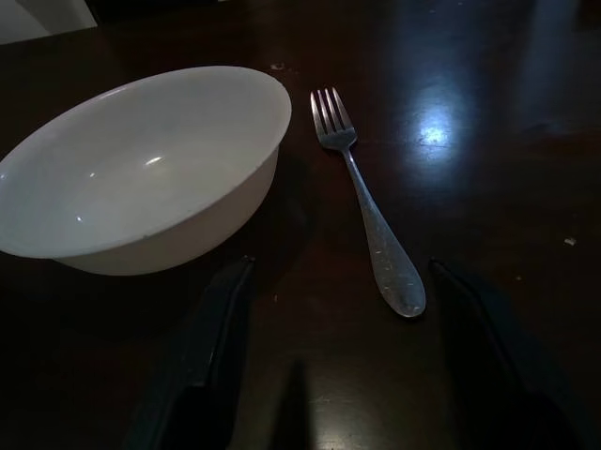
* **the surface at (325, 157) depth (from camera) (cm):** 23
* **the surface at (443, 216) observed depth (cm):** 18
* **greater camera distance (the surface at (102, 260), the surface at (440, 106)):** surface at (440, 106)
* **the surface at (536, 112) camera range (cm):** 23
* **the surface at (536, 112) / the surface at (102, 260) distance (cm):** 25
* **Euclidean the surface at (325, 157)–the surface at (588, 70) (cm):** 19
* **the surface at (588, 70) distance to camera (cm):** 25
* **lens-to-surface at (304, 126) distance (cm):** 26
